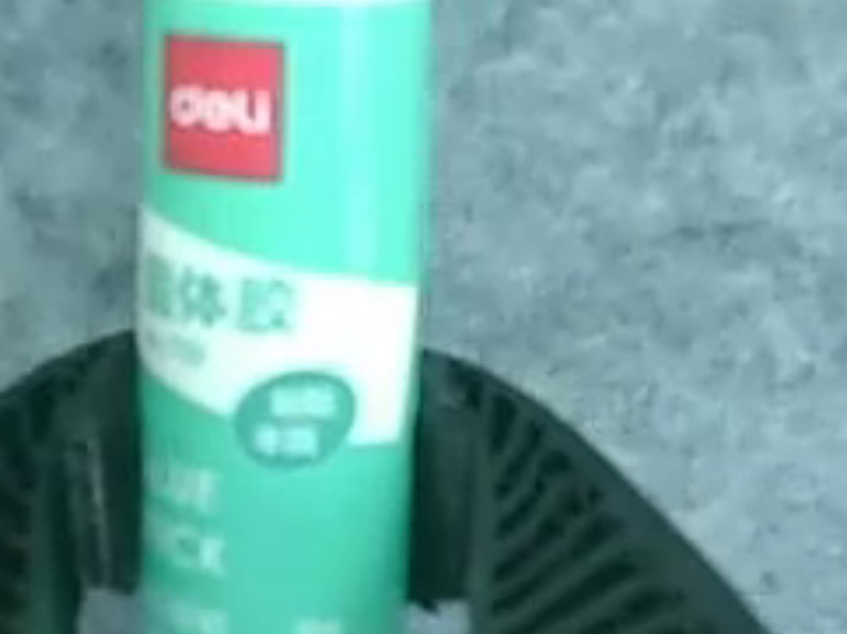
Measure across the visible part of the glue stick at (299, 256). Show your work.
Actual size ≈ 2.0 cm
Endpoints: (142, 254), (422, 259)
Apparent size = √((422 - 142)² + (259 - 254)²) = 280 px
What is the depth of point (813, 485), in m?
0.157
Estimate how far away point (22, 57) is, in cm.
14.4
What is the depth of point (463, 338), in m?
0.153
